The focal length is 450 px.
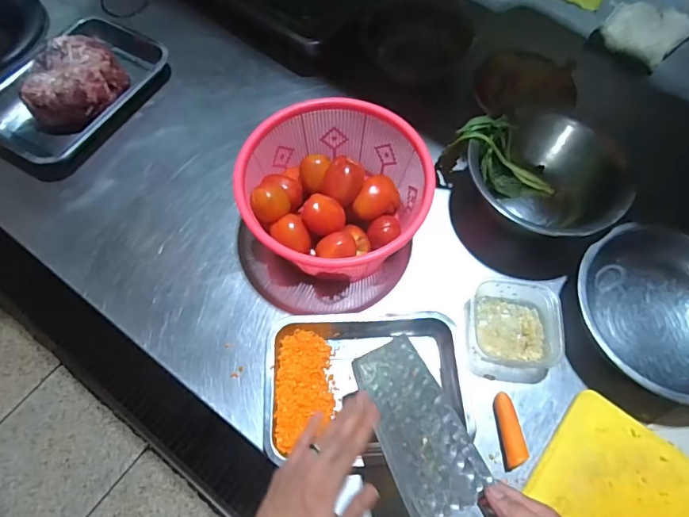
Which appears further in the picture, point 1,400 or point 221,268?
point 1,400

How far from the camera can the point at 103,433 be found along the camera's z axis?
128.4 cm

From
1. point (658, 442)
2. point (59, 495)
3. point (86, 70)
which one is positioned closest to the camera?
point (658, 442)

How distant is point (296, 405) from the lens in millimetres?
561

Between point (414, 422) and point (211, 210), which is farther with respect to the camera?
point (211, 210)

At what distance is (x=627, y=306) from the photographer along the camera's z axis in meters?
0.639

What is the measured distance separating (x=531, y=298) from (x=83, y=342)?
4.331ft

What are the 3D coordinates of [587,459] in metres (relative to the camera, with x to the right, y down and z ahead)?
(0.297, 0.246, 0.548)

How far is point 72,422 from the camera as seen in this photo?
1.307 metres

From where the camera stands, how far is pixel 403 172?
0.657 metres

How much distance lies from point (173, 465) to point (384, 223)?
3.378 ft

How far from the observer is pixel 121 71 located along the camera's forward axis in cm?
79.0

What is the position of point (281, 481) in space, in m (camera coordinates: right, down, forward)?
(-0.064, 0.229, 0.460)

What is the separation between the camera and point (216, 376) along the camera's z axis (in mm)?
601

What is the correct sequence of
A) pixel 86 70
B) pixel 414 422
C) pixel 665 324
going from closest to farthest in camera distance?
1. pixel 414 422
2. pixel 665 324
3. pixel 86 70

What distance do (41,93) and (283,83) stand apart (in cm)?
38.2

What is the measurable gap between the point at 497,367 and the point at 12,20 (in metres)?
1.062

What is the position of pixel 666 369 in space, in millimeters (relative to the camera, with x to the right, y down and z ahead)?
(432, 148, 601)

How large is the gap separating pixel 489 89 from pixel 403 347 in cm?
47.8

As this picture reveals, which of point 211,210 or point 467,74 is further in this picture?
point 467,74

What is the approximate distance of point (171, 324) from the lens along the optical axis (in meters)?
0.627

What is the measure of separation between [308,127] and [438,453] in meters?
0.472

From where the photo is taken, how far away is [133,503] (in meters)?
1.217
